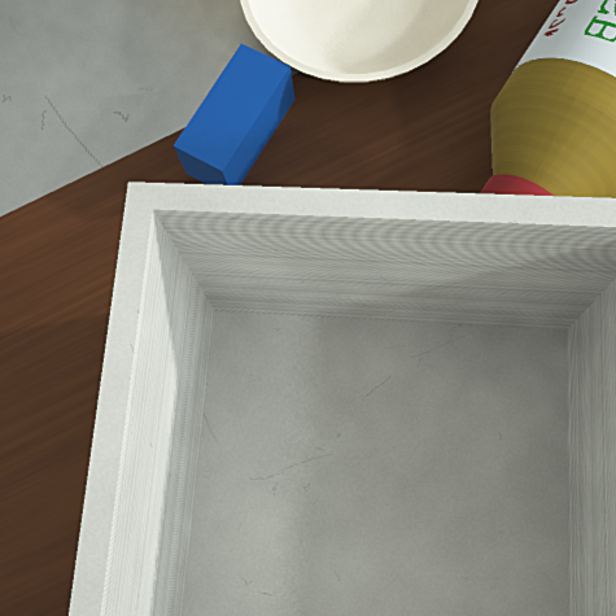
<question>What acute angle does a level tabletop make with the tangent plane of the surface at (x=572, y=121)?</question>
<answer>32 degrees</answer>
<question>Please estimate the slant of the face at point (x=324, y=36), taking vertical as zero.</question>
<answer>90 degrees</answer>
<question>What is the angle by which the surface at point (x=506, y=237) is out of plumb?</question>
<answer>0 degrees</answer>
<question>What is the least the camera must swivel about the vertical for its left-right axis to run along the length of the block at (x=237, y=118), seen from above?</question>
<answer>60 degrees</answer>
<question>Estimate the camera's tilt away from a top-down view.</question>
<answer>16 degrees</answer>
